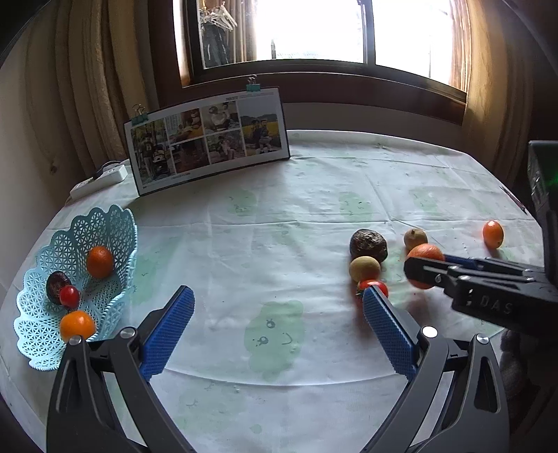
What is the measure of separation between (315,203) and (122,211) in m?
0.243

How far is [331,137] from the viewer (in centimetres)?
44.2

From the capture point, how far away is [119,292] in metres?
0.176

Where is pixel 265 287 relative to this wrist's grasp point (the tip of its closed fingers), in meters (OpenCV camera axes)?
(-0.010, 0.018, 0.055)

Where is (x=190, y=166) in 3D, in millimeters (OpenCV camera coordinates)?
(-152, -109, 345)

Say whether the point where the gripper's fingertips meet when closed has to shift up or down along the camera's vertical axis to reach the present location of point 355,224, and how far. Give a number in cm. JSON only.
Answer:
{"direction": "up", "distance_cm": 4.0}

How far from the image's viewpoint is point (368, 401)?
0.103 metres

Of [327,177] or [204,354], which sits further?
[327,177]

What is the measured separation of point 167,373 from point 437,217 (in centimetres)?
36.0

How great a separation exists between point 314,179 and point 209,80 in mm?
719

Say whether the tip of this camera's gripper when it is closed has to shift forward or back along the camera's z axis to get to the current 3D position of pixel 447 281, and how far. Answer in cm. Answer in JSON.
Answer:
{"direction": "back", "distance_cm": 2.5}

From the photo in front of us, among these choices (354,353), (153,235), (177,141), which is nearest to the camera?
(354,353)

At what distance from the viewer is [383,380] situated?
0.371 feet

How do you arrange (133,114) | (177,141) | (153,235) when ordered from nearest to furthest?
(153,235), (177,141), (133,114)

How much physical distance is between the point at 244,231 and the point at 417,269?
0.184 meters

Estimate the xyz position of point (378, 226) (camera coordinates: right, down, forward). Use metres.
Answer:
(0.122, -0.002, 0.238)

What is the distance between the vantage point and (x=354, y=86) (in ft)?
1.963

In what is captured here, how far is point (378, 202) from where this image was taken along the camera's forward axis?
0.899 feet

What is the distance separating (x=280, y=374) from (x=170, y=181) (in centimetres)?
34.5

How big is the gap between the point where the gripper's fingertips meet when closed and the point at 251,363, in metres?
0.067

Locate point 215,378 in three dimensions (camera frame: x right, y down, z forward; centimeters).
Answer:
(-4.5, 11.0, 12.4)

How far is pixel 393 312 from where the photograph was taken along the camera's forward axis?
0.080m

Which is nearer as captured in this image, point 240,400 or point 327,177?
point 240,400

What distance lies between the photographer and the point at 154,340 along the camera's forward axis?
0.210 ft

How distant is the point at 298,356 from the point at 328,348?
0.075ft

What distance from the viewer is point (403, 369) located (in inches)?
2.27

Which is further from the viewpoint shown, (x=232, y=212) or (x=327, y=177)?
(x=327, y=177)
